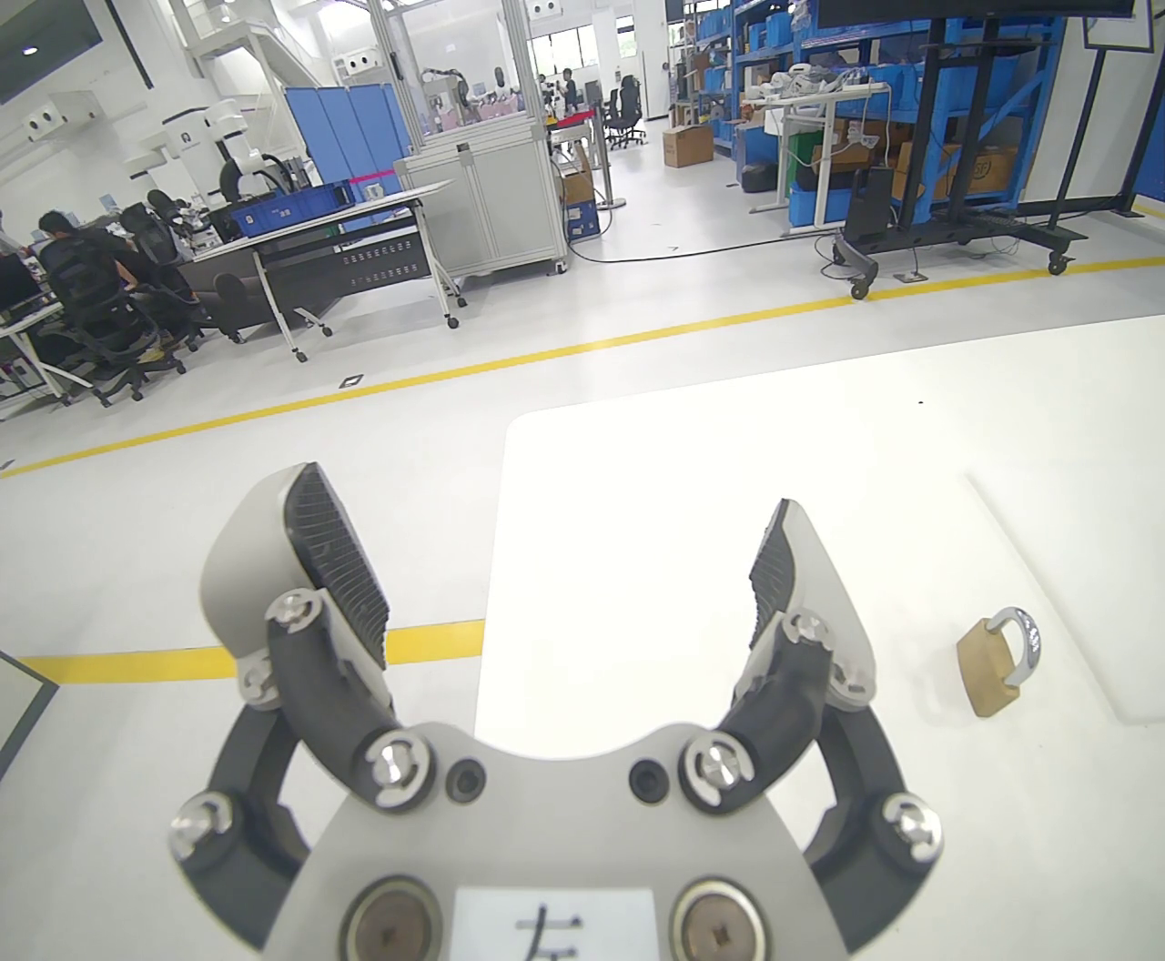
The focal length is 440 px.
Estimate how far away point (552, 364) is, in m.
2.126
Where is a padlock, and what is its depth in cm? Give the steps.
Position in the image: (992, 669)
Endpoints: (982, 620), (1018, 696)
Span in the image = √((1018 − 982)² + (696 − 620)²) = 84 px
True span ≈ 4.1 cm
Depth = focal length × true span ÷ span in the image = 440 × 4.1 ÷ 84 = 21.5 cm
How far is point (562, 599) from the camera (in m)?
0.327
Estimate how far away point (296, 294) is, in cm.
276.1
